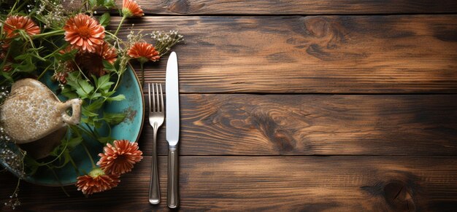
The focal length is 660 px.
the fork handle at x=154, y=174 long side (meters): 0.130
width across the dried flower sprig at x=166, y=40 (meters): 0.032
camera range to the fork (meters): 1.072
